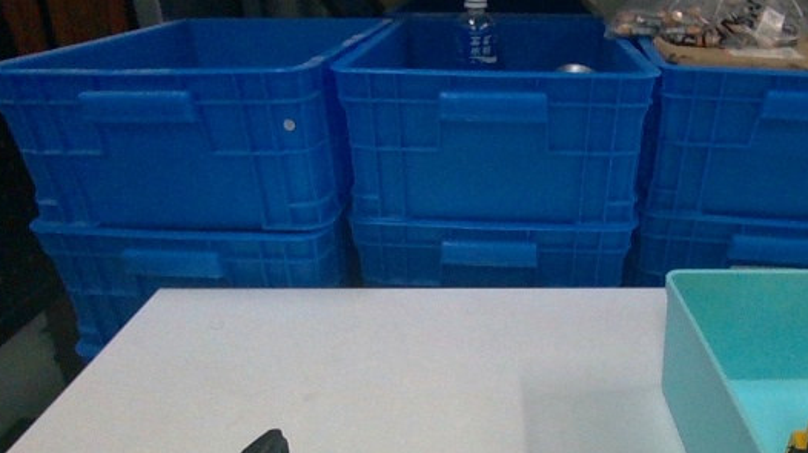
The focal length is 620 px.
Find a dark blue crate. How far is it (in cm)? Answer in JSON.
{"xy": [670, 243], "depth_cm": 70.3}
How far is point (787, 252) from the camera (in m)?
0.677
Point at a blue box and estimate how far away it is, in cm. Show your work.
Position in the image: (404, 252)
Endpoints: (359, 251), (624, 258)
Size in the image = sqrt((624 - 359)^2 + (258 - 251)^2) = 265 px
Real size: about 29.0 cm
Depth = focal length * real size / size in the image = 620 * 29.0 / 265 = 67.8 cm
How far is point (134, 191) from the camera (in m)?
0.609
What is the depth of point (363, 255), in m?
0.689
